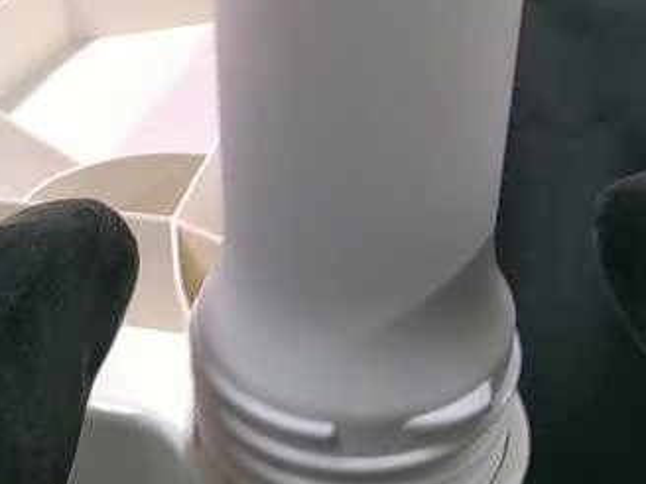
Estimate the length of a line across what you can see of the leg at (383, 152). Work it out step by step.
Real span ~ 3.3 cm
Opposite edges: (219, 147), (503, 157)
Span in the image = sqrt((503 - 219)**2 + (157 - 147)**2) = 284 px
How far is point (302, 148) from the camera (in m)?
0.09
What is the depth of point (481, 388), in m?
0.10
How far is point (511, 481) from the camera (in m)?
0.11
